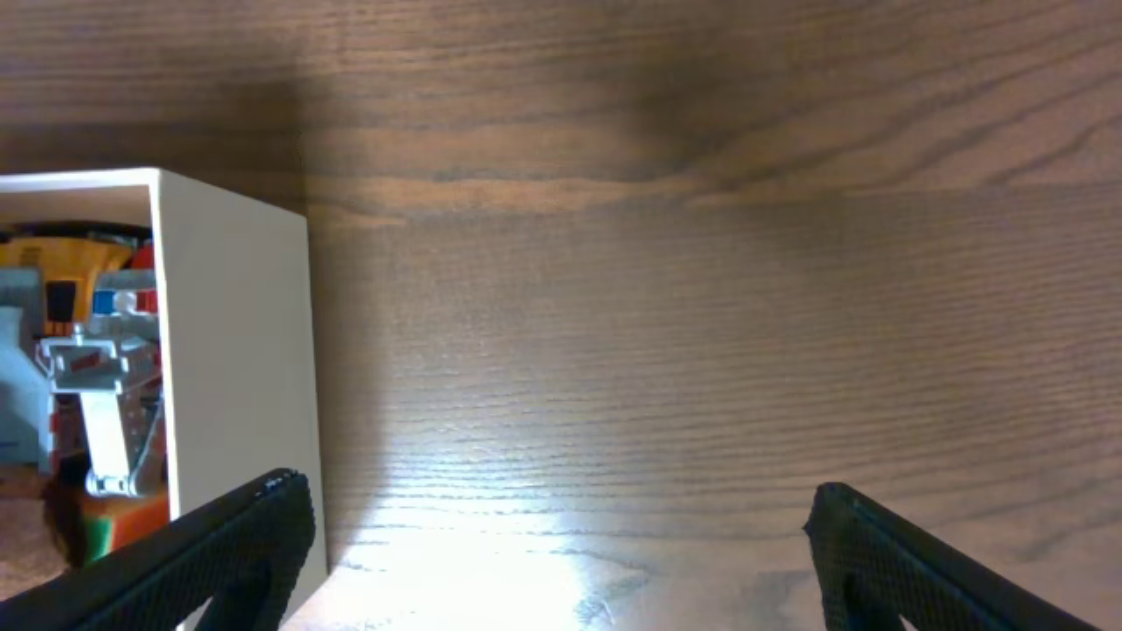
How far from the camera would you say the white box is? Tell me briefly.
22.6cm, roughly.
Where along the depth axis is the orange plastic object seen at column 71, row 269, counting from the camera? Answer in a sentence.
The depth is 23.2cm.
